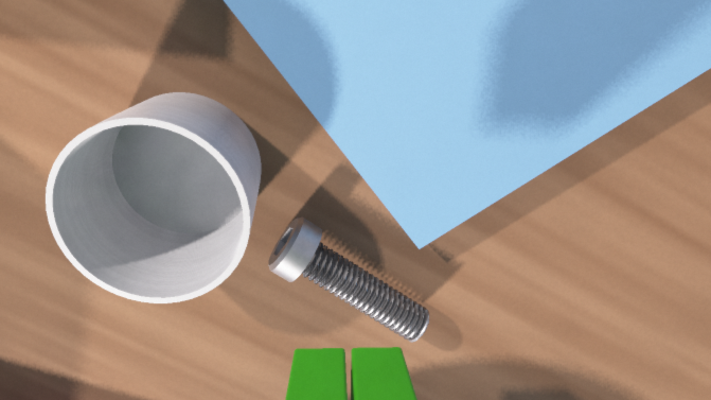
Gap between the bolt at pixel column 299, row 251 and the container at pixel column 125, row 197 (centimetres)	0.8 centimetres
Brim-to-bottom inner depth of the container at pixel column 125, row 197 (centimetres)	2.1 centimetres
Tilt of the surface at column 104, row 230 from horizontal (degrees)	86 degrees
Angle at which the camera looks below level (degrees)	65 degrees
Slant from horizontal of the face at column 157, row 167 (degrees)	0 degrees
